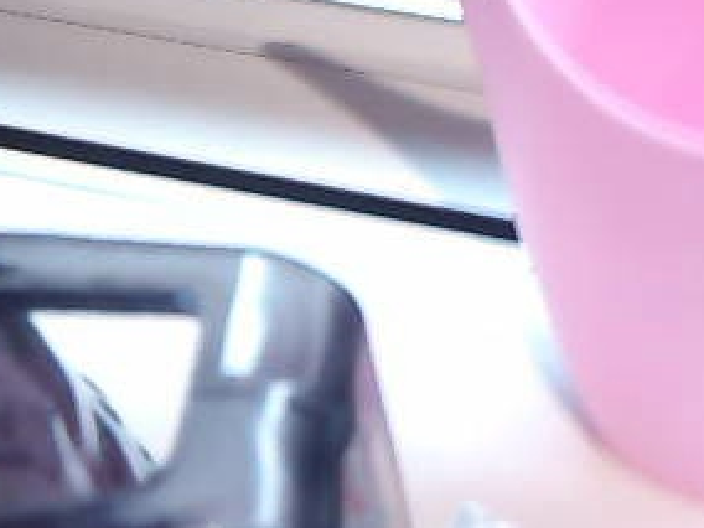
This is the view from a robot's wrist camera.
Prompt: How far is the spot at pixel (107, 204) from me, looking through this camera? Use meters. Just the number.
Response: 0.503

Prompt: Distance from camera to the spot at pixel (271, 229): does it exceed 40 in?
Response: nope

